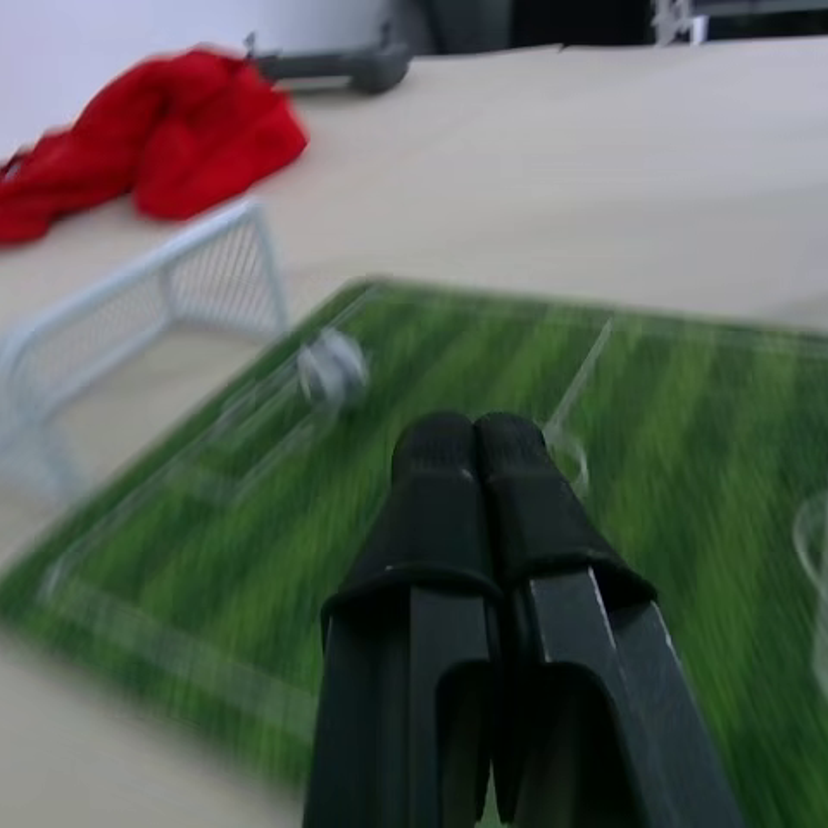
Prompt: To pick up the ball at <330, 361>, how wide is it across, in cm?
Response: 2cm

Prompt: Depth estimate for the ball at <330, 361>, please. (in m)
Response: 0.22m

